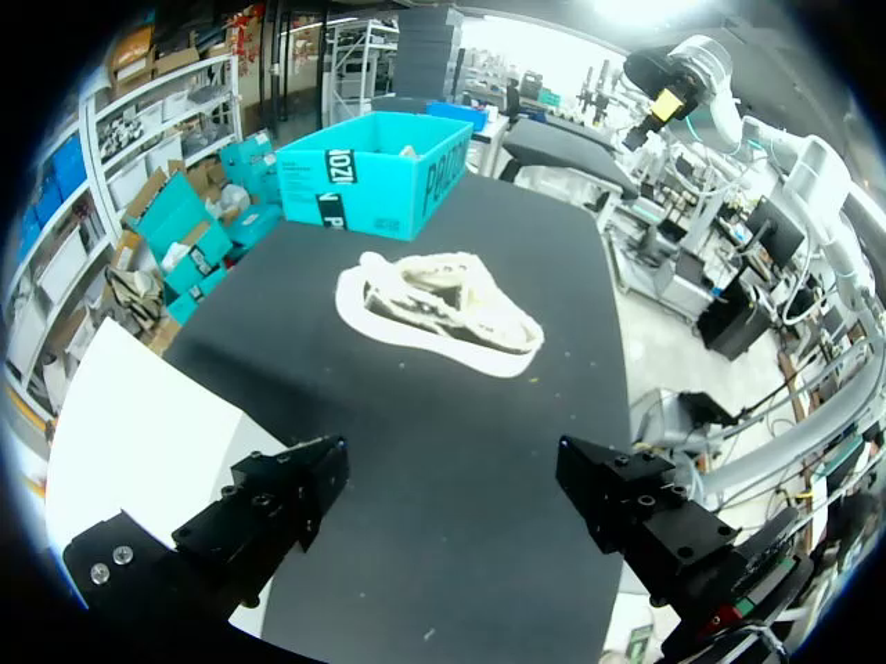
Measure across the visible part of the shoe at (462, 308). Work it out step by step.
Actual size ≈ 26.1 cm
Edge pixels: (345, 272), (543, 334)
Apparent size = sqrt((543 - 345)^2 + (334 - 272)^2) = 207 px
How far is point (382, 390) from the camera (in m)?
0.323
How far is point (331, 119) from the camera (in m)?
2.552
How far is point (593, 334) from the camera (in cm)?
42.4
